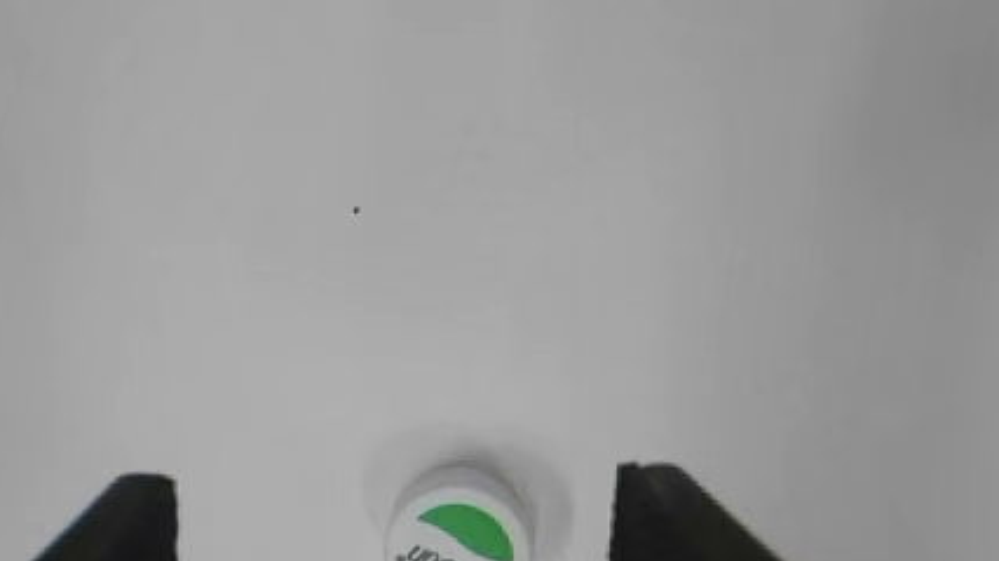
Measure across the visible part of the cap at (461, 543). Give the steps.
Actual span ≈ 3.0 cm
Edges: (385, 543), (531, 543)
Span in the image = 531 - 385 = 146 px
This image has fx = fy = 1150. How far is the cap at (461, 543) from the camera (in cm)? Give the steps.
Depth = focal length × actual span / span in the image = 1150 × 3.0 / 146 = 23.6 cm
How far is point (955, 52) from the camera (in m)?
0.222
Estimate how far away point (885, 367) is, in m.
0.234
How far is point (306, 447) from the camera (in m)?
0.252
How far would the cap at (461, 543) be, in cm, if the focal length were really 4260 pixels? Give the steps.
Depth = focal length × actual span / span in the image = 4260 × 3.0 / 146 = 87.5 cm
